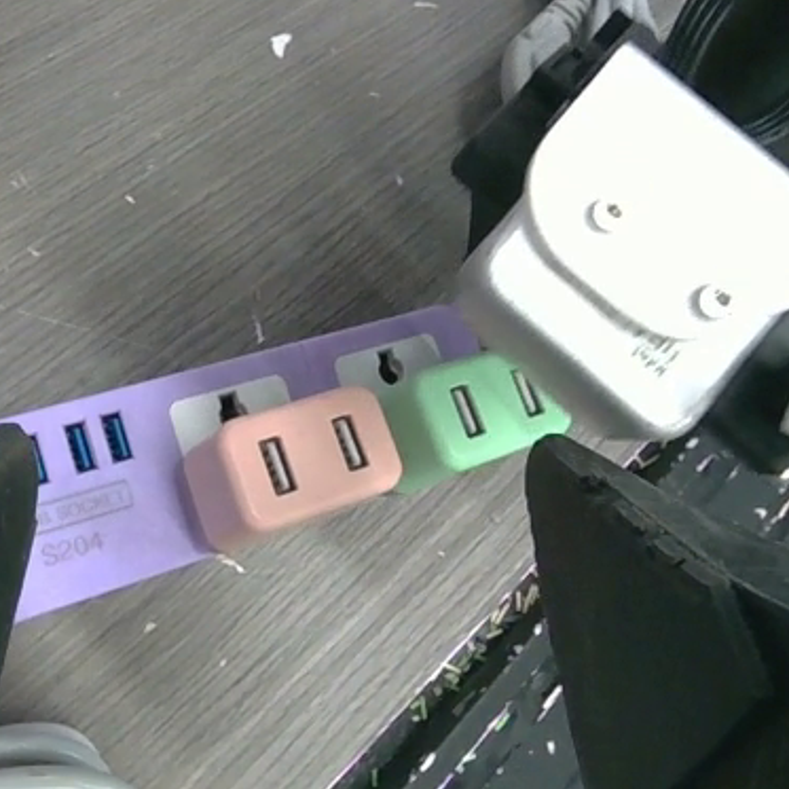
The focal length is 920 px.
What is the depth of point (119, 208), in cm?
28.3
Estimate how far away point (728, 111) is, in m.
0.188
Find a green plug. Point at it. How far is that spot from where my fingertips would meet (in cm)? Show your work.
Where the fingertips would meet: pixel (277, 452), depth ~ 14.9 cm
Green plug: pixel (464, 409), depth ~ 21.5 cm
Forward = object depth - fingertip depth = 21.5 - 14.9 = 6.6 cm
Right of the fingertips ~ 4.3 cm
Down from the fingertips ~ -0.2 cm
Distance = sqrt(forward**2 + right**2 + down**2) = sqrt(6.6**2 + 4.3**2 + (-0.2)**2) = 7.9 cm
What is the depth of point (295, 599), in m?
0.267
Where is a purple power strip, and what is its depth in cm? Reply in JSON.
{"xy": [117, 525], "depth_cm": 22.8}
